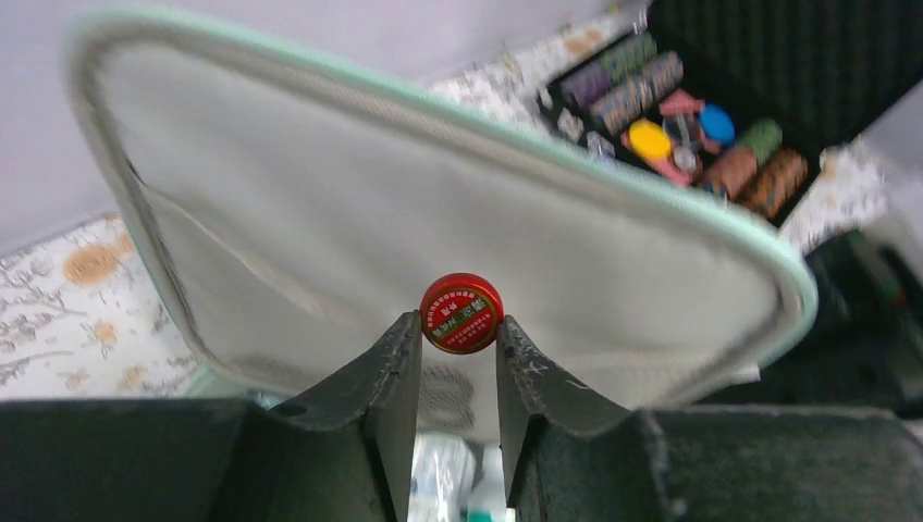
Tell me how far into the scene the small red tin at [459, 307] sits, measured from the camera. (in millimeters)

Around 142 mm.

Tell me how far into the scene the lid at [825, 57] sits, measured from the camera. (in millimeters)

Around 535 mm.

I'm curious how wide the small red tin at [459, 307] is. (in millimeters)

Around 25 mm.

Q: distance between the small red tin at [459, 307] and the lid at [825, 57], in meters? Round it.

Around 0.63 m.

